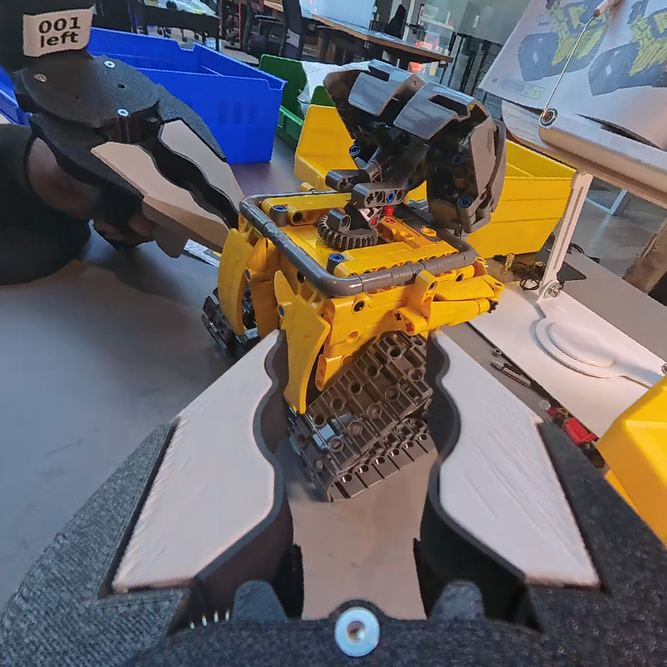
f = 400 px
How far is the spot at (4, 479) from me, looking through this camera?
19.2 cm

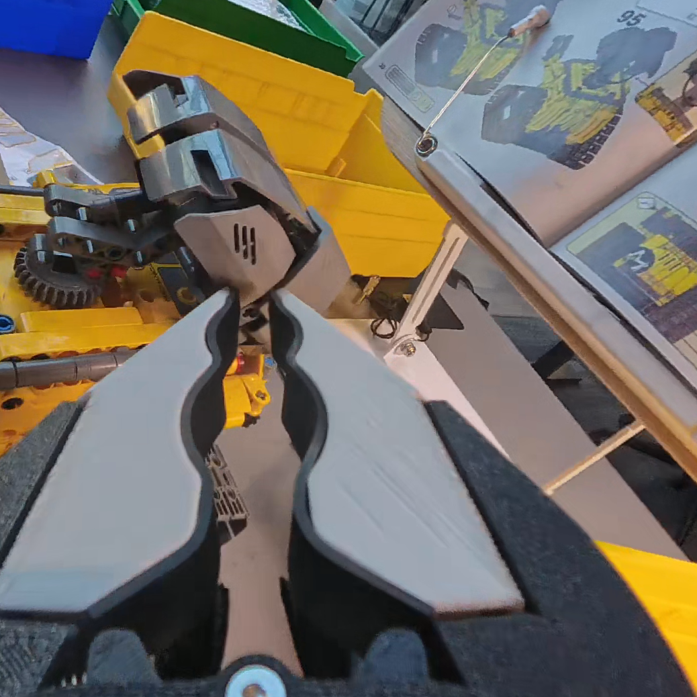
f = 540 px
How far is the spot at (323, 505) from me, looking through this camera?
7.6 cm

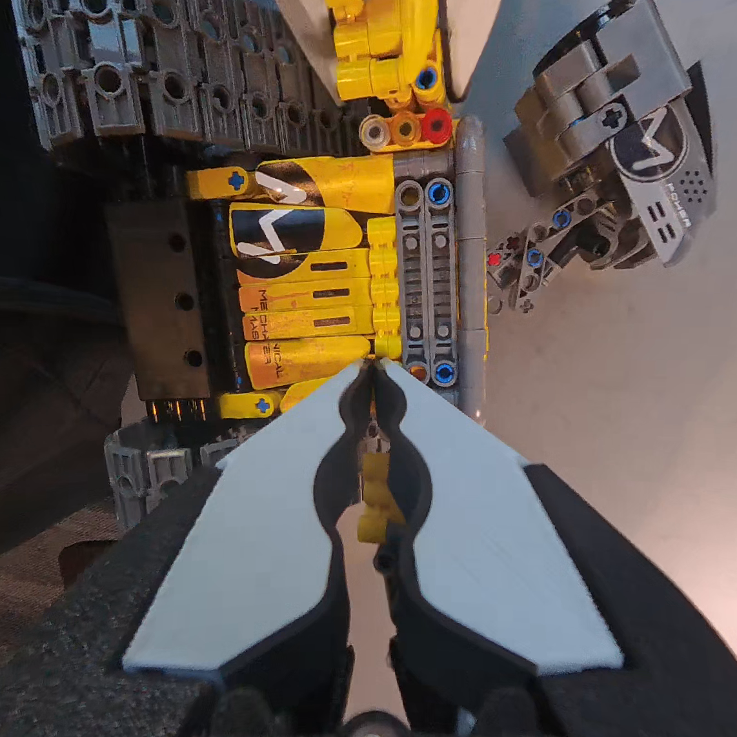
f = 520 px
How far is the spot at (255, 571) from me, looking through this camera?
7.3 cm

